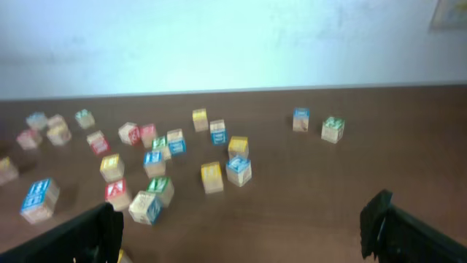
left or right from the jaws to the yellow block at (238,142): right
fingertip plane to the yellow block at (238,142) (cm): 33
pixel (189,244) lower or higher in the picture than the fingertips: lower
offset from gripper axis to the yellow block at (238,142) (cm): right: 1 / down: 13
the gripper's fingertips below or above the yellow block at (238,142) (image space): below
